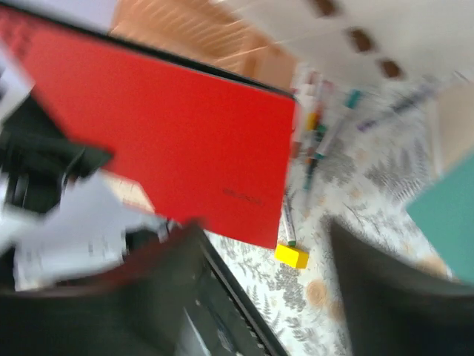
The lateral shift required before the jaws line up with the red folder is 52 mm to the left.
The forward offset of the red folder from the gripper's fingertips along the gripper's pointing direction is 98 mm.
